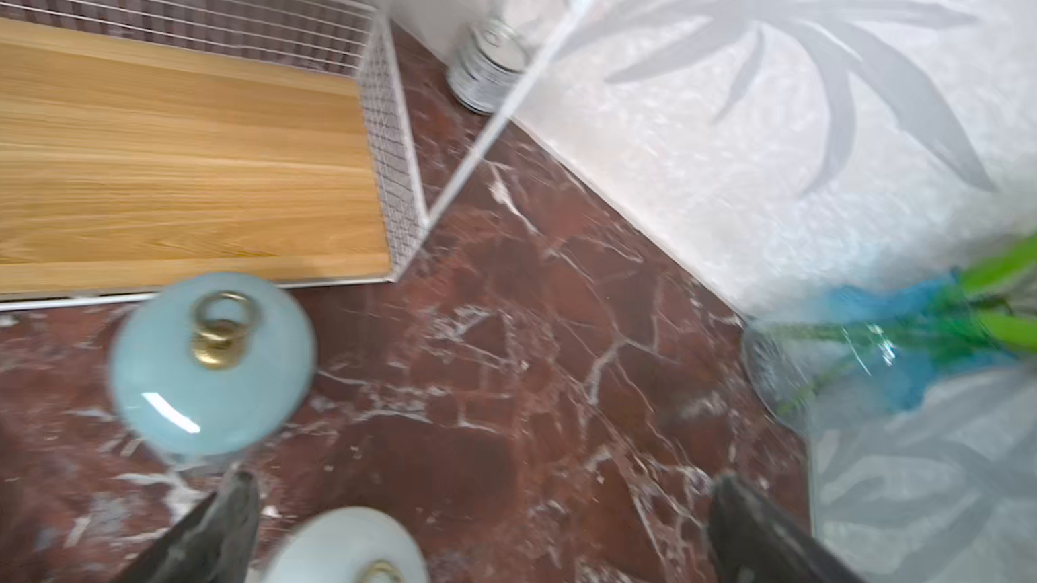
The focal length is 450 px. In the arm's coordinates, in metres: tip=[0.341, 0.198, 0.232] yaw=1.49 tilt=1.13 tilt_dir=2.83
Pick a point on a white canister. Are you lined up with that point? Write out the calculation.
White canister: at (339, 566)
Going straight down, the gripper lands at: (340, 535)
Gap right in the image ≈ 0.002 m
Gap up in the image ≈ -0.010 m
Image right, in the arm's axes = (cos(yaw), sin(yaw)) = (cos(1.49), sin(1.49)) = (0.081, 0.997)
Image up, in the arm's axes = (-sin(yaw), cos(yaw)) = (-0.997, 0.081)
Move = gap right * image right + gap up * image up = 0.002 * (0.081, 0.997) + (-0.010) * (-0.997, 0.081) = (0.010, 0.001) m
New position = tip + move = (0.341, 0.198) + (0.010, 0.001) = (0.351, 0.199) m
Length of the move = sqrt(0.010^2 + 0.001^2) = 0.010 m
Lined up (within 0.02 m)? 0.010 < 0.02, so yes
